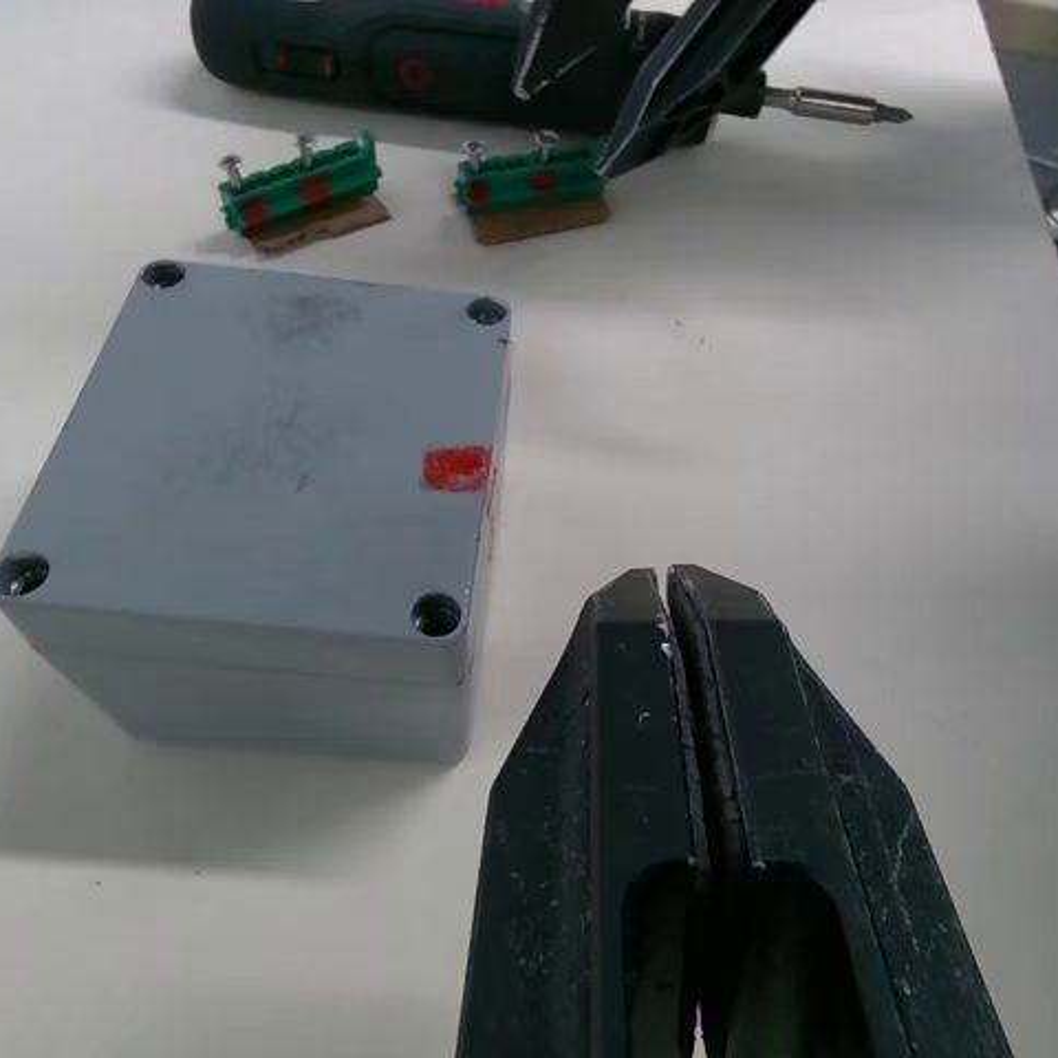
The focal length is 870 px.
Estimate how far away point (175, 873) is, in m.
0.157
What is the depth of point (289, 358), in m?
0.155
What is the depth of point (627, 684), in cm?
7.0
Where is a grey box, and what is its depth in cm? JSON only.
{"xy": [250, 549], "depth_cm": 13.2}
